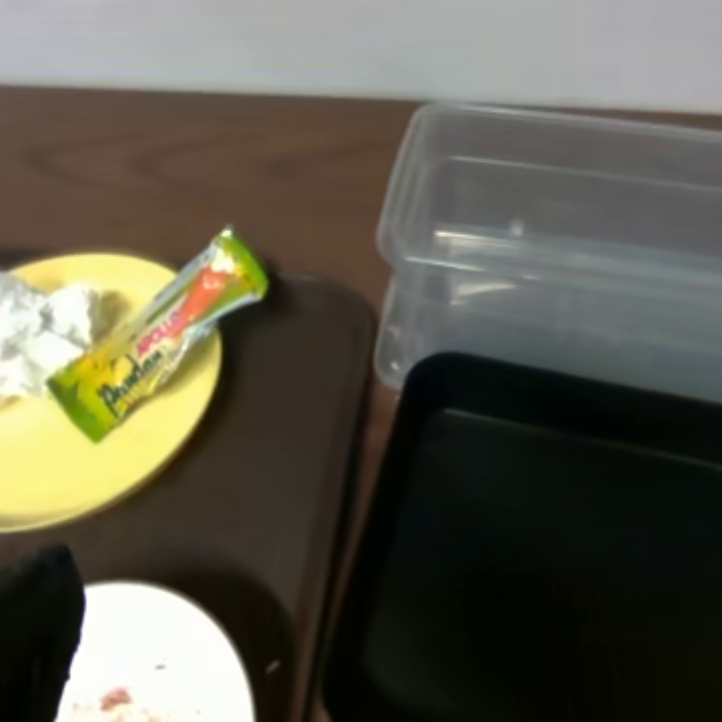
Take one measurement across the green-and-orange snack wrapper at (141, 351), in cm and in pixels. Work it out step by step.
Physical size ≈ 13.2 cm
Endpoints: (69, 414), (253, 256)
Apparent size = √((253 − 69)² + (414 − 256)²) = 243 px
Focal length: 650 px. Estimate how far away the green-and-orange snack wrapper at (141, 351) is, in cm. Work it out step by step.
Distance from the camera = focal length × physical size ÷ apparent size = 650 × 13.2 ÷ 243 = 35.3 cm
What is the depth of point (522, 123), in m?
0.37
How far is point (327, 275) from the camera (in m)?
0.43
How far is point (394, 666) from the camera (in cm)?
28.5
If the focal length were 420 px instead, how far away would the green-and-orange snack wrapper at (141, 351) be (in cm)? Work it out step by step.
Distance from the camera = focal length × physical size ÷ apparent size = 420 × 13.2 ÷ 243 = 22.8 cm
